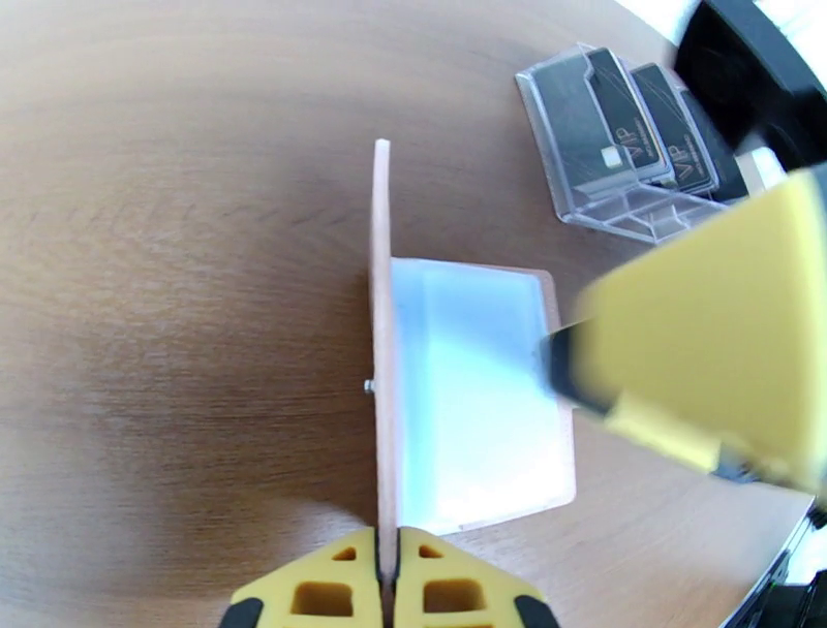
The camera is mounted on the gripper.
For alignment with the pink card holder at (471, 413), what lateral step should the arm take?
Answer: 2.5 cm to the right
At what distance from the camera does the pink card holder at (471, 413) appear?
Answer: ~15.4 cm
